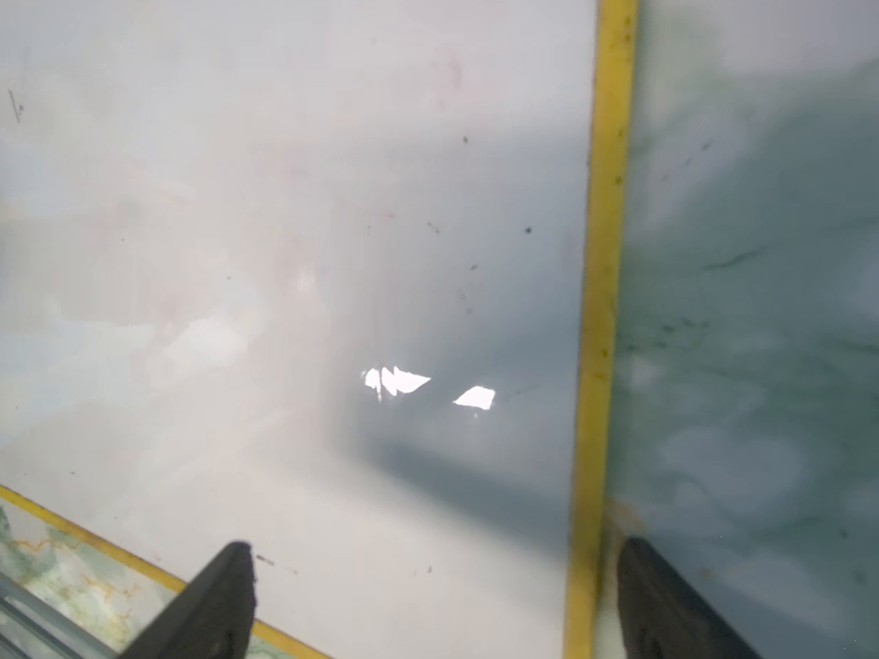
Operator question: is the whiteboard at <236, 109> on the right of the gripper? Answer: no
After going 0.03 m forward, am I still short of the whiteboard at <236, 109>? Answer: yes
